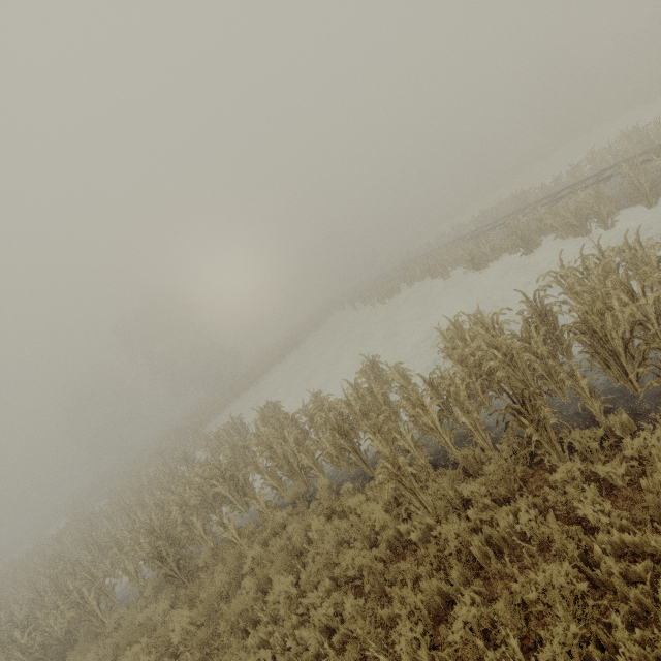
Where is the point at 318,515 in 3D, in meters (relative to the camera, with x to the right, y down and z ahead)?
(-0.29, 4.54, 8.09)

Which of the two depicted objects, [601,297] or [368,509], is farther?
[368,509]

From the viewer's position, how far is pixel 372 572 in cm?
565

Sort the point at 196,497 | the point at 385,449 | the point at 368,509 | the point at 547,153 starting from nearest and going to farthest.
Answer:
the point at 368,509 → the point at 385,449 → the point at 196,497 → the point at 547,153

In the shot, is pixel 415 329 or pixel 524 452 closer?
pixel 524 452

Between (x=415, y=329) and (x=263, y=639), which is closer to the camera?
(x=263, y=639)

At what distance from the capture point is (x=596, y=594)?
374 centimetres

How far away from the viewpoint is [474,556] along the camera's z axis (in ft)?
16.4

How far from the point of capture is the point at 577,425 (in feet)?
19.1

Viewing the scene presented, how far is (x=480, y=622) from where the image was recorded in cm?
394

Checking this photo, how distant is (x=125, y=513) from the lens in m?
16.5

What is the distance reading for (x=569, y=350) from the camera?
7352 mm

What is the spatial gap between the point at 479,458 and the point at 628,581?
2.64m

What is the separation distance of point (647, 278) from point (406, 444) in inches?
201

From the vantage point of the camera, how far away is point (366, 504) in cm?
655

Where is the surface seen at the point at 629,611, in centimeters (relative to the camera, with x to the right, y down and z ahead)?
(304, 286, 336)

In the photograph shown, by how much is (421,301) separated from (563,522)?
1891 centimetres

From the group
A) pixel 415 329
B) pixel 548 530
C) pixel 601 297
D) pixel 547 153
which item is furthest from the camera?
pixel 547 153

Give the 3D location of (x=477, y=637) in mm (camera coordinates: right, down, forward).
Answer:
(1814, 3788, 4074)
